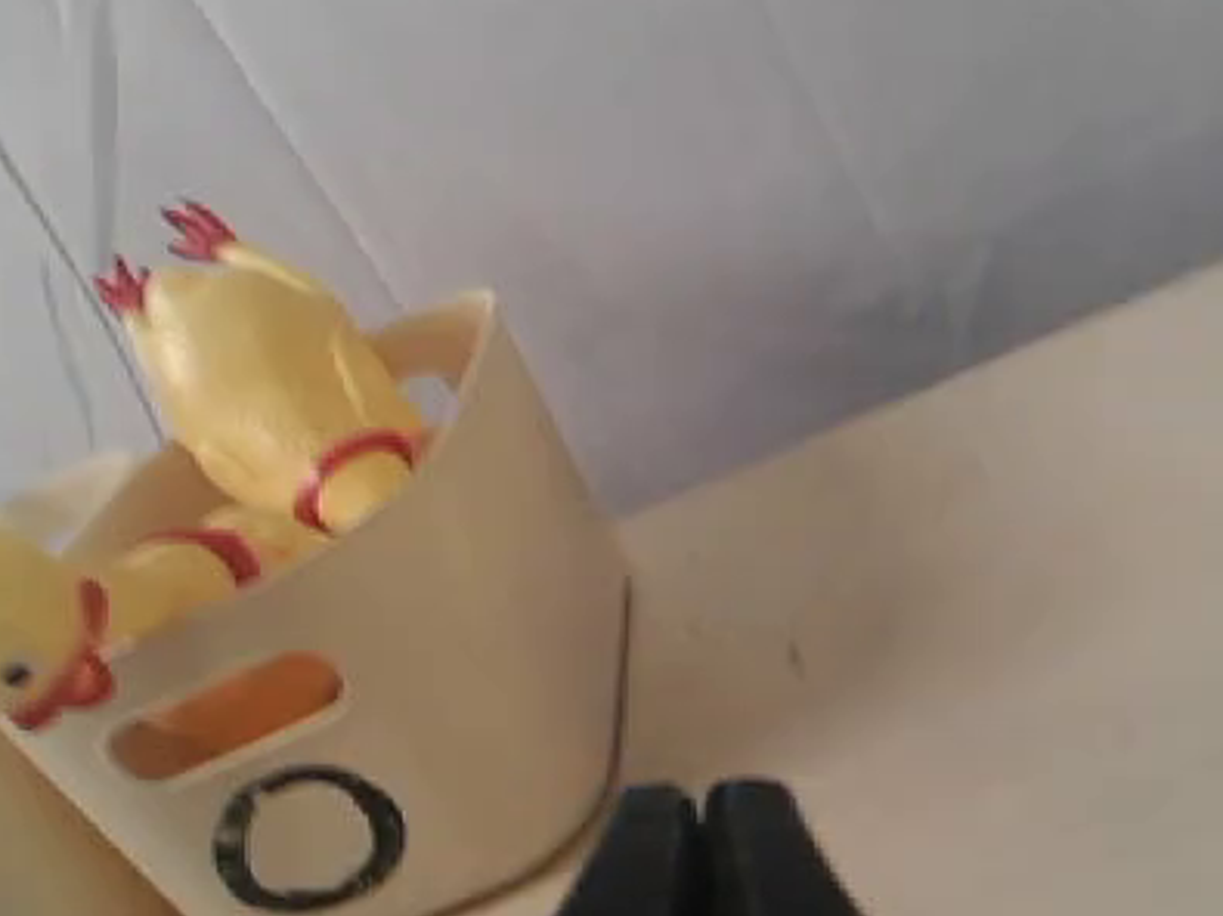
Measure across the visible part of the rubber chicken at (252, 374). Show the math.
Actual span: about 8.4 cm
Edge pixels: (174, 434), (341, 306)
Apparent span = sqrt((341 - 174)^2 + (434 - 306)^2) = 210 px
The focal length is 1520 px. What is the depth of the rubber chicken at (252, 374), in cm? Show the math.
Depth = focal length * actual span / apparent span = 1520 * 8.4 / 210 = 60.8 cm
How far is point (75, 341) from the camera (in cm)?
85.2
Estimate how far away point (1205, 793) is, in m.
0.400
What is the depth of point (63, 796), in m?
0.540
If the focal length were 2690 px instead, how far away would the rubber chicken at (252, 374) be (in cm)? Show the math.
Depth = focal length * actual span / apparent span = 2690 * 8.4 / 210 = 107.6 cm
